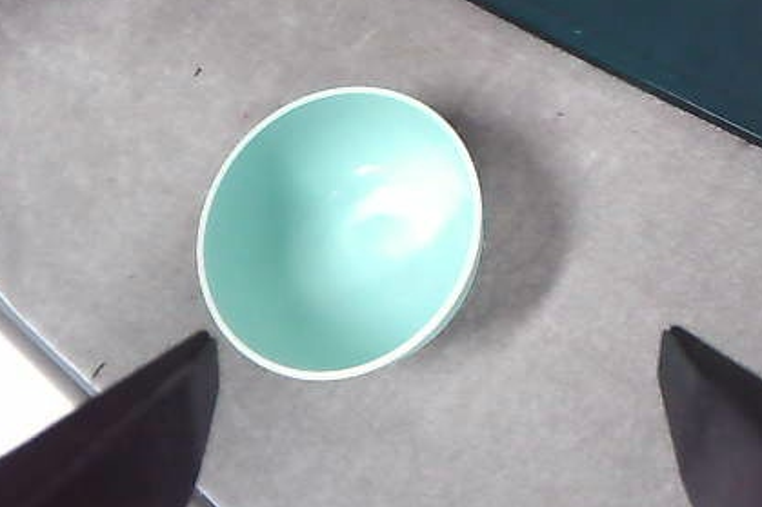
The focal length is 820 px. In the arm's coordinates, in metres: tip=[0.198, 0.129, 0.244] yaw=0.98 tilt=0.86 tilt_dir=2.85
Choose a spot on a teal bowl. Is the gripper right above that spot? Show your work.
Teal bowl: pixel (340, 217)
Going straight down, the gripper lands at: (617, 471)
Offset right in the image ~ -0.115 m
Offset up in the image ~ 0.111 m
Image right, in the arm's axes = (cos(yaw), sin(yaw)) = (cos(0.98), sin(0.98)) = (0.557, 0.830)
Image up, in the arm's axes = (-sin(yaw), cos(yaw)) = (-0.830, 0.557)
Move = offset right * image right + offset up * image up = -0.115 * (0.557, 0.830) + 0.111 * (-0.830, 0.557) = (-0.156, -0.034) m
New position = tip + move = (0.198, 0.129) + (-0.156, -0.034) = (0.042, 0.095) m
Distance to move = sqrt((-0.156)**2 + (-0.034)**2) = 0.160 m
Lined up (within 0.02 m)? 0.160 >= 0.02, so no
